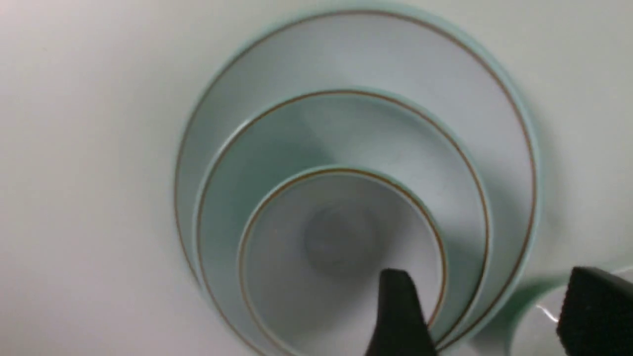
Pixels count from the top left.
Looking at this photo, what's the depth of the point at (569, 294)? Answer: Approximately 10.9 cm
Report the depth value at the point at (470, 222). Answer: Approximately 22.3 cm
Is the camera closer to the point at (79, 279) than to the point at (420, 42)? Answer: No
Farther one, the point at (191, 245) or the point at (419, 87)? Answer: The point at (191, 245)
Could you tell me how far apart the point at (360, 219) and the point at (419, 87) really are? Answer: Approximately 7.1 cm
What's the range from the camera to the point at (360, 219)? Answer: Approximately 22.8 cm
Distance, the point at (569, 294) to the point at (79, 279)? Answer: Approximately 24.7 cm
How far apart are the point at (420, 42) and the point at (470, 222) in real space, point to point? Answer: Approximately 9.0 cm
